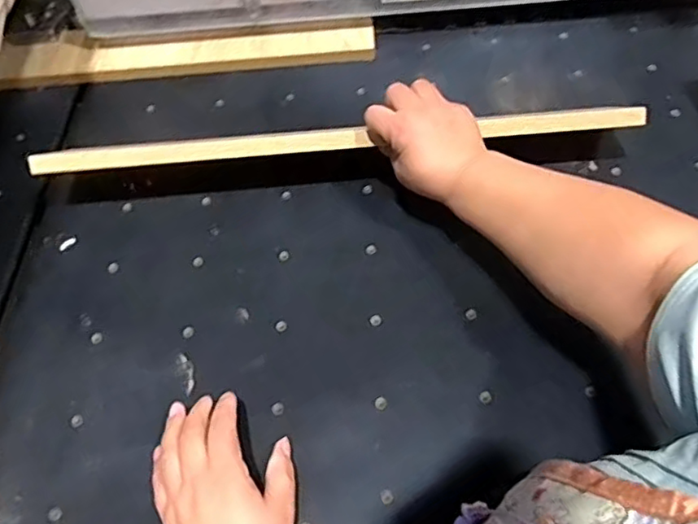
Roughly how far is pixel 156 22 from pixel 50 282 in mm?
341

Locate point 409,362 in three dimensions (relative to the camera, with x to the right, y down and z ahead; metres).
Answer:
(0.050, 0.083, 0.495)

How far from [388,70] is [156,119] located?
0.273 m

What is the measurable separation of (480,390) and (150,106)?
49.3 cm

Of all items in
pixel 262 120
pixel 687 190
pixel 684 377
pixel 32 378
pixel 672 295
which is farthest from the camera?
pixel 262 120

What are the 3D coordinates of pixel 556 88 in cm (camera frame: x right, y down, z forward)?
(22.8, -19.1, 66.3)

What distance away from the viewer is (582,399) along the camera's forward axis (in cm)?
46.9

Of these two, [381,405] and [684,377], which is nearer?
[684,377]

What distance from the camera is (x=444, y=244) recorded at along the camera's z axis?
1.843 ft

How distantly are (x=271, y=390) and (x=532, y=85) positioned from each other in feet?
1.450

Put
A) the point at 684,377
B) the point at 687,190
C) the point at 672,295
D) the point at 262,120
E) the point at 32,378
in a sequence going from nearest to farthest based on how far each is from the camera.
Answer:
the point at 684,377 → the point at 672,295 → the point at 32,378 → the point at 687,190 → the point at 262,120

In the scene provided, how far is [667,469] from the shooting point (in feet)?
0.876

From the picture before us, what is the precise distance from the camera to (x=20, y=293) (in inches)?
22.53

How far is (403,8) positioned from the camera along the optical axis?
71.5cm

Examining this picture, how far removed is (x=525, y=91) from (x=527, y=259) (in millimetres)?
304

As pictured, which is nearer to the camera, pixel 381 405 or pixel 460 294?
pixel 381 405

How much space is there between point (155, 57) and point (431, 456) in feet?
1.883

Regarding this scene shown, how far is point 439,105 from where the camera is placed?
0.520 metres

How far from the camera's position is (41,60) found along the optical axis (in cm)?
74.7

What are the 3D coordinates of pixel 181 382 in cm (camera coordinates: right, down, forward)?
(-14.0, 10.0, 50.1)

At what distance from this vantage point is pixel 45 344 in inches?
21.10

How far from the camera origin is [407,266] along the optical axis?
54.8cm

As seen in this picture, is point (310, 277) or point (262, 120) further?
point (262, 120)
